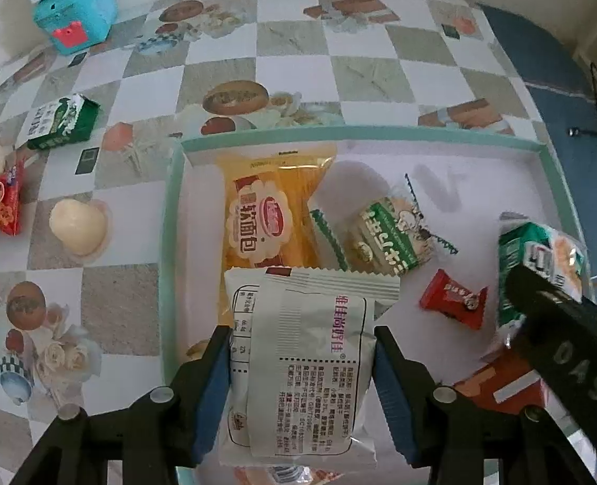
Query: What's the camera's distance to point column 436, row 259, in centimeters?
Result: 20.0 centimeters from the camera.
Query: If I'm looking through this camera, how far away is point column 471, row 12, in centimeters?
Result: I'd estimate 28.8 centimeters.
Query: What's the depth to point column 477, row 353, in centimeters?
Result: Its depth is about 18.1 centimeters.
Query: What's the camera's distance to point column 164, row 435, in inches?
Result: That's 2.5 inches.
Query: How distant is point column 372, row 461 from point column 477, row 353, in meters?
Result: Roughly 0.117 meters in a straight line.
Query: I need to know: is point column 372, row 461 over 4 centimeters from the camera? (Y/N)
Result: Y.
